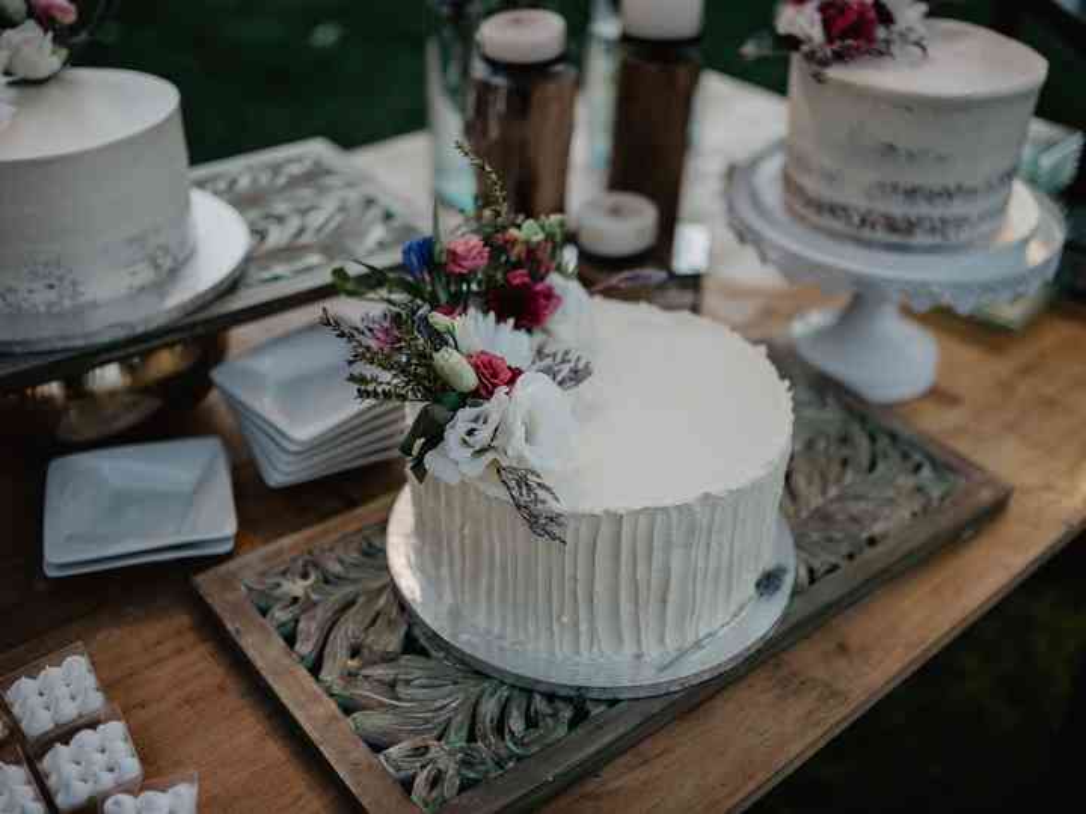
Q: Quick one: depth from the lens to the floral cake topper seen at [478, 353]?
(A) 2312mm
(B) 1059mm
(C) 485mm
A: B
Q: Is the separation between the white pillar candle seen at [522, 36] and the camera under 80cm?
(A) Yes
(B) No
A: B
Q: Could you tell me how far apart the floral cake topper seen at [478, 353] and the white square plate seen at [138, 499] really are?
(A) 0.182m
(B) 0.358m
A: B
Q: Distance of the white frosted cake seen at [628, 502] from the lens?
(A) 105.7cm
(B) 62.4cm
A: A
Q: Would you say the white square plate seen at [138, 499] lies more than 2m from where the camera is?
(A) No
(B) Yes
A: A
